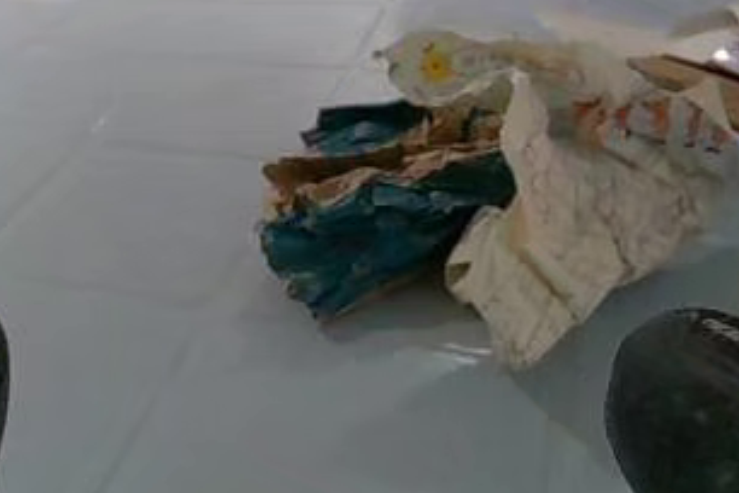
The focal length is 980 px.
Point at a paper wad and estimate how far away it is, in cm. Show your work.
Location: (621, 163)
Endpoints: (482, 41), (643, 274)
Span in the image = sqrt((643 - 482)**2 + (274 - 41)**2) = 283 px
True span ~ 8.2 cm
Depth = focal length * true span / span in the image = 980 * 8.2 / 283 = 28.4 cm
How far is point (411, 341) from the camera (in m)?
0.28
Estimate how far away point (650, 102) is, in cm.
29.4
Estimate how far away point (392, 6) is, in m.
0.57
